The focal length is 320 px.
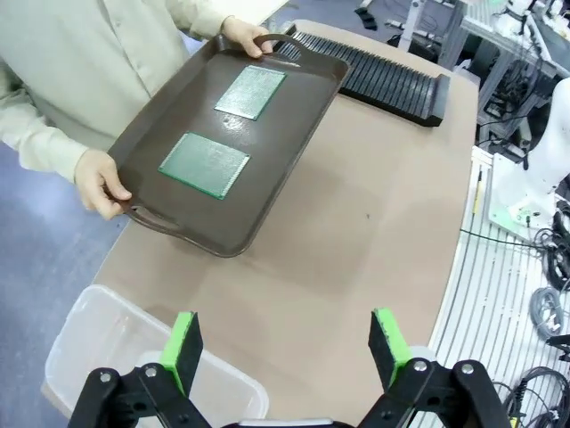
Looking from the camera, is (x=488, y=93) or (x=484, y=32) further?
(x=488, y=93)

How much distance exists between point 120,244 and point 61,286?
1181mm

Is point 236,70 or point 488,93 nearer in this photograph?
point 236,70

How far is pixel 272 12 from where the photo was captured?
89.8cm

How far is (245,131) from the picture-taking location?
0.472 m

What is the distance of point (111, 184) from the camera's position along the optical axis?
15.78 inches

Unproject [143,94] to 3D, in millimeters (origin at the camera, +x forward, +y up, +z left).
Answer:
(529, 229, 262)

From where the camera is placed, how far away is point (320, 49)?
76.1 centimetres

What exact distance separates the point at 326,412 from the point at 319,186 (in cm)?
40.6

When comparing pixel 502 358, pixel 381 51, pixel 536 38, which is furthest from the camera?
pixel 536 38

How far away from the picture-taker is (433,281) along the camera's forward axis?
53.9cm

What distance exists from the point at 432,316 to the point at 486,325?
0.841 feet

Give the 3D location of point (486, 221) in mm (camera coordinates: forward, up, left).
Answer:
(735, -8, -532)

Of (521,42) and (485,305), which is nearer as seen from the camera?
(485,305)

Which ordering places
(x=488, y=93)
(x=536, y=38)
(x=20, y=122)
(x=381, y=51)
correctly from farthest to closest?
(x=488, y=93), (x=536, y=38), (x=381, y=51), (x=20, y=122)

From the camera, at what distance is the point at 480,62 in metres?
1.751

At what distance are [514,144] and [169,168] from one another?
216.5cm

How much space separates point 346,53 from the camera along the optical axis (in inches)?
30.08

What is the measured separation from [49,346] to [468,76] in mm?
2796

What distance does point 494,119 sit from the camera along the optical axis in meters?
1.650

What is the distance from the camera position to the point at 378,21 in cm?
229.3

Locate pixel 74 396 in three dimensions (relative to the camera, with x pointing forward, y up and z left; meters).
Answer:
(0.377, -0.283, 0.335)

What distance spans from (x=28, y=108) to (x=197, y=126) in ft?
1.038
